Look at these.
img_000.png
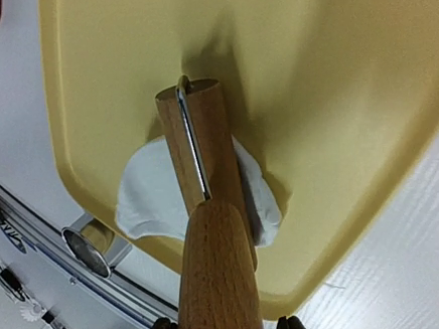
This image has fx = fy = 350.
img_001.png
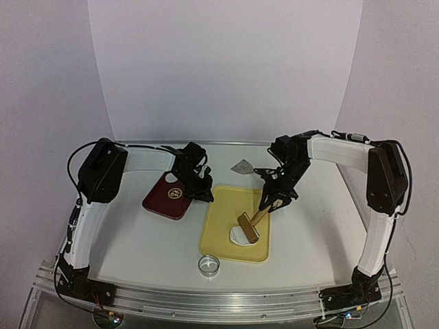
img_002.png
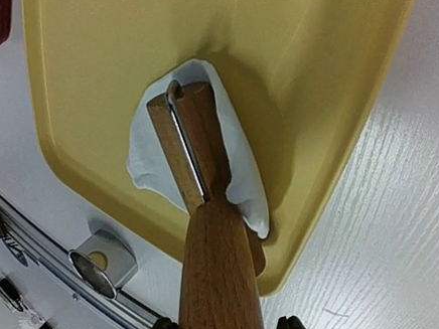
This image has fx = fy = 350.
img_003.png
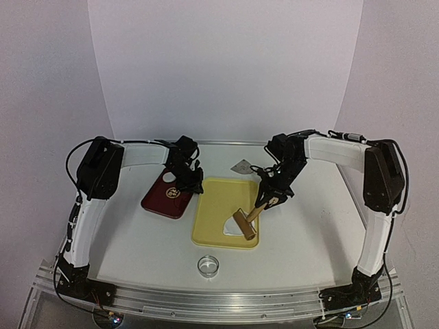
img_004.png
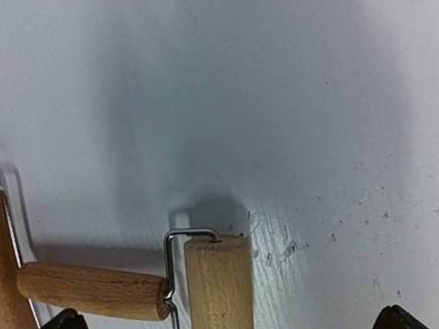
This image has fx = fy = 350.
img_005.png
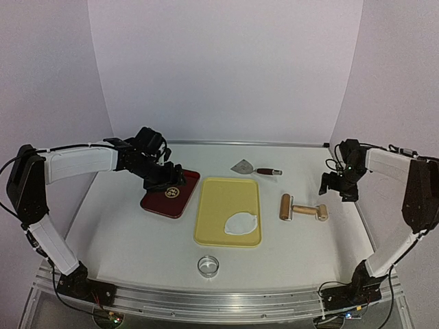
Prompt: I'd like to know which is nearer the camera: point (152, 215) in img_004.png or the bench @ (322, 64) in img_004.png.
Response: bench @ (322, 64) in img_004.png

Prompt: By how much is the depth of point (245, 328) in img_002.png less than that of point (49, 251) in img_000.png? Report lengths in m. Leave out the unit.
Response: 0.349

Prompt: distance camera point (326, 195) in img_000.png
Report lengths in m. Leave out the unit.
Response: 0.164

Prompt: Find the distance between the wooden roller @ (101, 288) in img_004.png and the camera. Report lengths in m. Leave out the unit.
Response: 0.160

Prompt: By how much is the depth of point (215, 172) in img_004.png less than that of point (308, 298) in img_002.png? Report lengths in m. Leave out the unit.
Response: 0.040

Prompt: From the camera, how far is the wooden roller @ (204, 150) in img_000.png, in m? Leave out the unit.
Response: 0.144

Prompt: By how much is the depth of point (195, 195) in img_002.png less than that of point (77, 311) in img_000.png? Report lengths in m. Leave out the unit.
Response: 0.418

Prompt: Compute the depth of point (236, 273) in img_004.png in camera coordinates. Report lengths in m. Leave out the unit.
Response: 0.145

